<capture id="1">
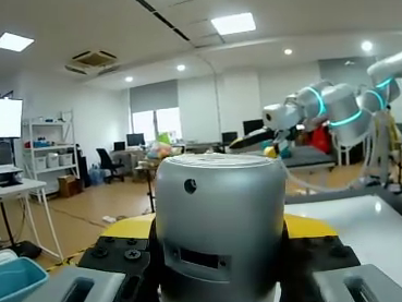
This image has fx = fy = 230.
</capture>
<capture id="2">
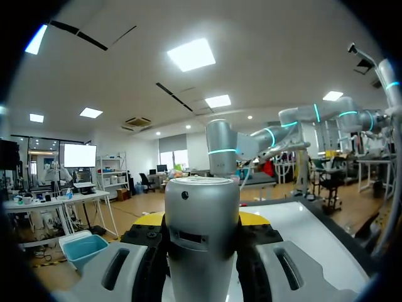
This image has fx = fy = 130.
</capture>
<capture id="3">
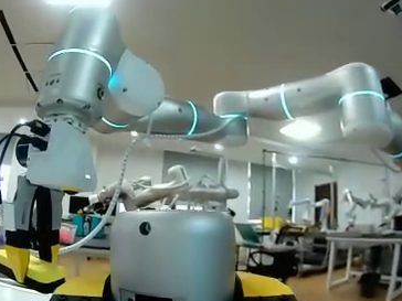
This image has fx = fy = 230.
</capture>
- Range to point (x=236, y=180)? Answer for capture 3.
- about 227.9 inches
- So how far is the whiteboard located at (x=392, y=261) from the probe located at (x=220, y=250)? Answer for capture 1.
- about 18.0 inches
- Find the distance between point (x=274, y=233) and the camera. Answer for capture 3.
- about 162.3 inches
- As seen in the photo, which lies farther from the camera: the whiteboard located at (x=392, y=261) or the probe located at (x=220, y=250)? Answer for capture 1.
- the whiteboard
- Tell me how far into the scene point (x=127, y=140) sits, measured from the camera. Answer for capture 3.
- about 189.0 inches
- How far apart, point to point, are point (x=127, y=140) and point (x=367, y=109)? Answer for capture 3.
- about 188.7 inches
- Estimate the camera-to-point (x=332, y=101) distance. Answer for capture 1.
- about 21.7 inches
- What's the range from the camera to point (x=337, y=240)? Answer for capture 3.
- about 104.6 inches
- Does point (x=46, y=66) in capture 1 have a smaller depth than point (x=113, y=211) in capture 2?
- no
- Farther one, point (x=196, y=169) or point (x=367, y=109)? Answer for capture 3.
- point (x=196, y=169)
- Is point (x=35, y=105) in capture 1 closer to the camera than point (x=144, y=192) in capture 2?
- yes
